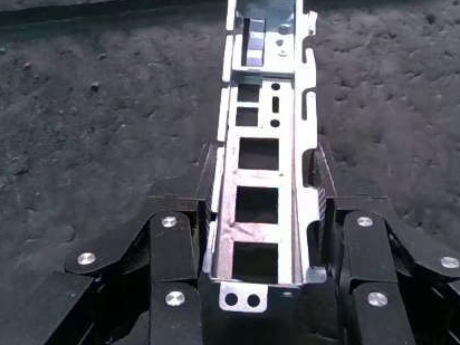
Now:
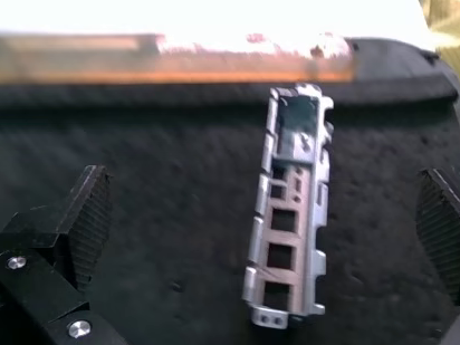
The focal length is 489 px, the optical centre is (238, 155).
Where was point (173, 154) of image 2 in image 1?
[90, 71]
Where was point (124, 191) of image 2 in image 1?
[22, 129]
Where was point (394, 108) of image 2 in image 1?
out of view
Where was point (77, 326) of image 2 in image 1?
on the gripper
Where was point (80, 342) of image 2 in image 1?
on the gripper
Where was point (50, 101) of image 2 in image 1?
out of view
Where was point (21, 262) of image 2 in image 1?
on the gripper
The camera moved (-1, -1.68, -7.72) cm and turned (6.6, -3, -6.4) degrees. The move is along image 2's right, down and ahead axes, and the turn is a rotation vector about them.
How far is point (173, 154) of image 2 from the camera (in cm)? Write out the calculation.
In image 1: (90, 71)
Lens distortion: small
Corrected for the turn = (90, 71) rotated by (-6.6, 3, 6.4) degrees = (126, 115)
Parallax in x = 126 − 173 = -47 px
Pixels from centre = 126 − 238 = -112 px
Depth = (focal length × move right − pixels from centre × move ahead) / parallax = (489 × (-1) − (-112) × (-7.72)) / (-47) = (-489 − 864.64) / (-47) = -1353.64 / (-47) = 28.8 cm
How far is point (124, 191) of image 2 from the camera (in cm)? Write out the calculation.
In image 1: (22, 129)
Lens distortion: small
Corrected for the turn = (22, 129) rotated by (-6.6, 3, 6.4) degrees = (53, 163)
Parallax in x = 53 − 124 = -71 px
Pixels from centre = 53 − 238 = -185 px
Depth = (focal length × move right − pixels from centre × move ahead) / parallax = (489 × (-1) − (-185) × (-7.72)) / (-71) = (-489 − 1428.2) / (-71) = -1917.2 / (-71) = 27.0 cm
